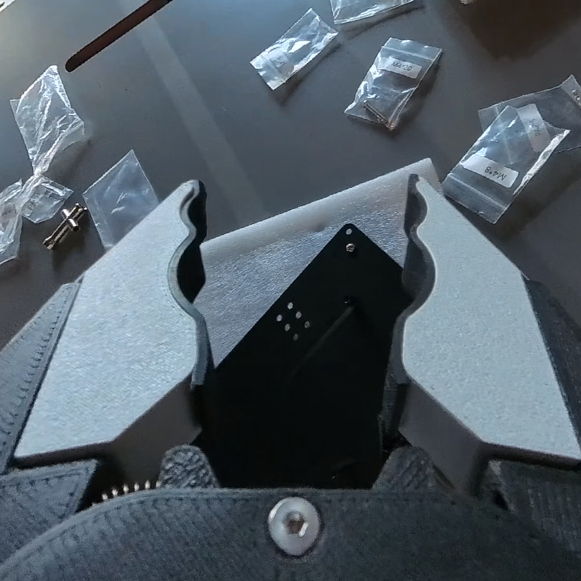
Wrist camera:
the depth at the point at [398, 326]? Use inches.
3.2 inches
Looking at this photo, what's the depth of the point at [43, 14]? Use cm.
46.8 centimeters
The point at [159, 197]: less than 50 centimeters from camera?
yes
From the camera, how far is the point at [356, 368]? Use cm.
24.6 centimeters
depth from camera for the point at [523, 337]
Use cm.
7.9 centimeters
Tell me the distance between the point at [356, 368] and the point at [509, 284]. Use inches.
6.4 inches
